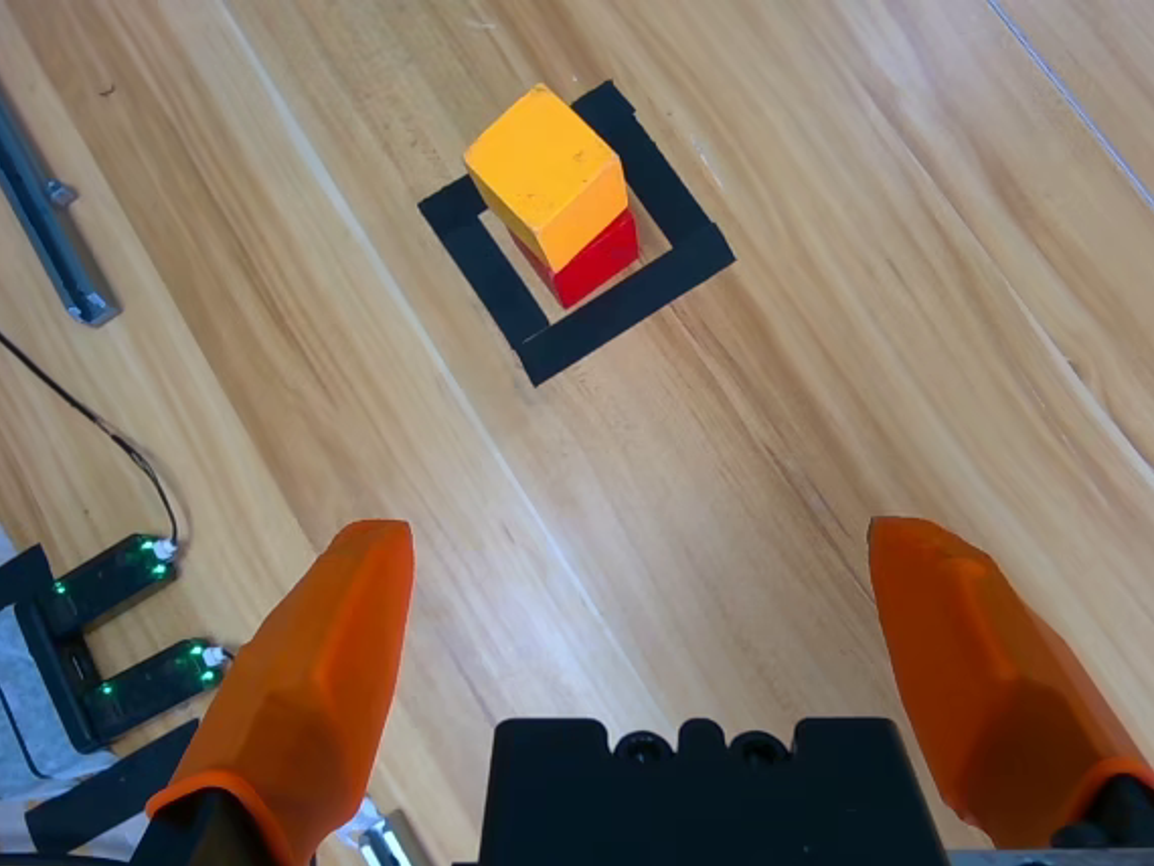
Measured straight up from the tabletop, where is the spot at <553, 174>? approx. 0.079 m
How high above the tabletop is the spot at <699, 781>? approx. 0.252 m
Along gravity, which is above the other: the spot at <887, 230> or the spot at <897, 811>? the spot at <897, 811>
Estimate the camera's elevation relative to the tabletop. approx. 0.331 m
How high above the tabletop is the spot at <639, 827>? approx. 0.256 m
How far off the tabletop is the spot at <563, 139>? approx. 0.079 m
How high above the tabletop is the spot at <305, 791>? approx. 0.234 m
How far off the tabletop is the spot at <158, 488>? approx. 0.000 m
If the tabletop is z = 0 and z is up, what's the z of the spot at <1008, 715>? approx. 0.222 m
